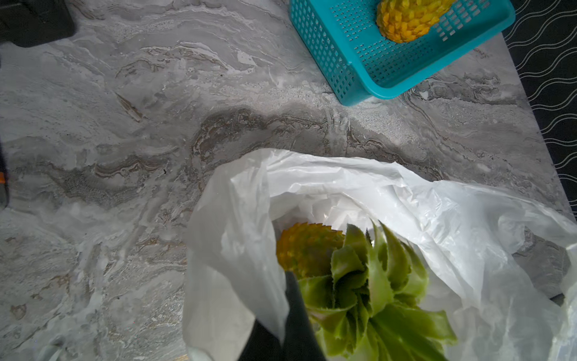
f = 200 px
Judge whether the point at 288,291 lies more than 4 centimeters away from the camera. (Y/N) Y
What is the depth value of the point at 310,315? About 12.6 centimeters
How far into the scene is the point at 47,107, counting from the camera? About 26.1 centimeters
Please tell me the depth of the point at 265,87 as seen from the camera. About 33.1 centimeters
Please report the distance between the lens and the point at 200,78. About 31.1 centimeters
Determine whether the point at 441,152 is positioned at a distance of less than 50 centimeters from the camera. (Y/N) Y
